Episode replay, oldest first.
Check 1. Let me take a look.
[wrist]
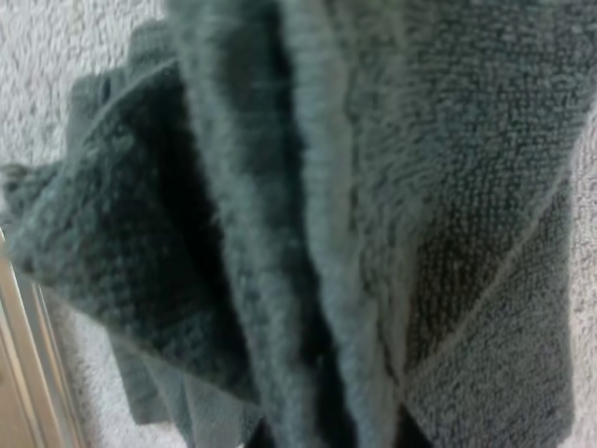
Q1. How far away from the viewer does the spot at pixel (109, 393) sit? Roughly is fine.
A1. 19 centimetres.

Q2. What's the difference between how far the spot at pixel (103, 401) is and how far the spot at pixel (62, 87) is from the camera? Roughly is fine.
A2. 3 centimetres.

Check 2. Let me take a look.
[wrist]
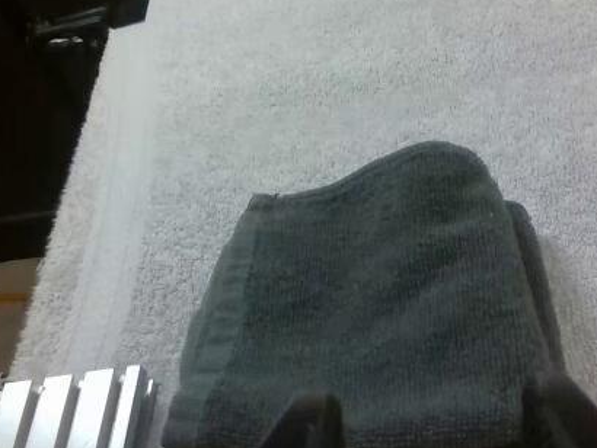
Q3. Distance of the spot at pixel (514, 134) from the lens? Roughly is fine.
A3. 45 centimetres.

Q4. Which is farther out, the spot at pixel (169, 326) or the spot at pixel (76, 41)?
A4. The spot at pixel (76, 41).

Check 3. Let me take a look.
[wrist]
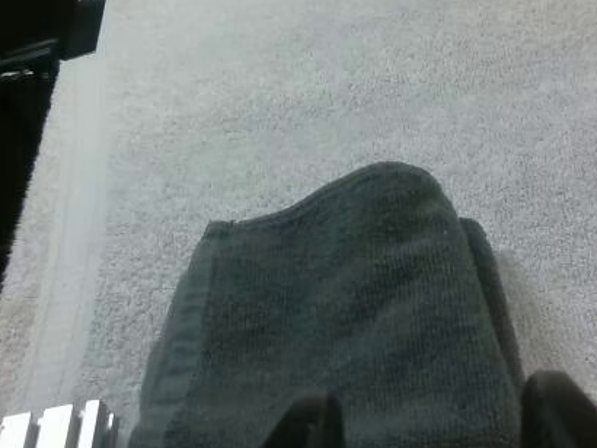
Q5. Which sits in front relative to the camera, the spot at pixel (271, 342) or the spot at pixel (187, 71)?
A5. The spot at pixel (271, 342).

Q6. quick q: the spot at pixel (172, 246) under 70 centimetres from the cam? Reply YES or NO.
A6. YES.

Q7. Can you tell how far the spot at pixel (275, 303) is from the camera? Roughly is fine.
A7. 34 centimetres.

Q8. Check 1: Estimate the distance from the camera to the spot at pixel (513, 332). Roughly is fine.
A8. 16 centimetres.

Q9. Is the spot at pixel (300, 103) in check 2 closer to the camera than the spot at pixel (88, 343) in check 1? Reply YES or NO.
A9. NO.

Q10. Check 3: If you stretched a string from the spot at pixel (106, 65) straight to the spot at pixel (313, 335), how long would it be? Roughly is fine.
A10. 36 centimetres.

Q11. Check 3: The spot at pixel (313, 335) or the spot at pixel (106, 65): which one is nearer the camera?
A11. The spot at pixel (313, 335).

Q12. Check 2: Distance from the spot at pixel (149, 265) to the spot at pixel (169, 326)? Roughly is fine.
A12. 5 centimetres.

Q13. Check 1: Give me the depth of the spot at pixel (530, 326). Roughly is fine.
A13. 16 centimetres.

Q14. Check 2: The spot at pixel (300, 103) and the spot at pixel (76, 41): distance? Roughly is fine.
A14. 19 centimetres.

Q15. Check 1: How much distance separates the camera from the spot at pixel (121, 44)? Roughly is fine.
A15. 15 centimetres.

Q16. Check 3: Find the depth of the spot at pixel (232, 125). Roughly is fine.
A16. 53 centimetres.

